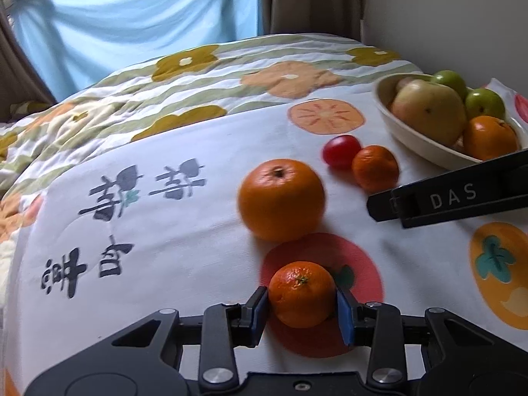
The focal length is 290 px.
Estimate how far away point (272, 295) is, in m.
0.14
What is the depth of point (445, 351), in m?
0.07
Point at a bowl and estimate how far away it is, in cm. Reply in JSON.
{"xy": [445, 156], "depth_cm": 22.0}
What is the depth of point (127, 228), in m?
0.20
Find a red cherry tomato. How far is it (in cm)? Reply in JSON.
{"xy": [340, 149], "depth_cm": 23.2}
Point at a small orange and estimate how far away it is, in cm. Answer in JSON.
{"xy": [302, 290], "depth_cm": 13.2}
